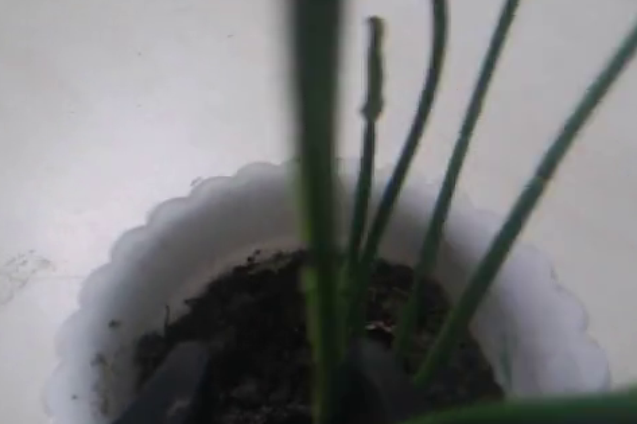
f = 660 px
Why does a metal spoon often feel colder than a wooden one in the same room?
Metal conducts heat away from your hand faster than wood does.

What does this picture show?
It shows a close view of a potted plant with long green stalks, seen from above.

Please say if the pot at (143, 269) is on the left or right of the tool. Tell me briefly.
Left, no doubt.

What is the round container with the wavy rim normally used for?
Growing plants

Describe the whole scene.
A white pot with a scalloped rim holds dark soil and several long, thin green stalks. It stands on a pale surface that has a few specks of dirt on it. Two dark gripper fingers reach in from the bottom of the view, and one stalk close to the camera is blurry.

What's the z-distance of the pot at (143, 269) from the camera? Answer in a sentence.
It's about 17.3 cm away.

How far to the side of the end effector does the soil at (252, 321) lie? Tell me briefly.
Estimate: 0.7 cm to the left.

Tell me how much farther the gripper must advance to line up with the soil at (252, 321). Tell me briefly.
Something like 5.8 cm.

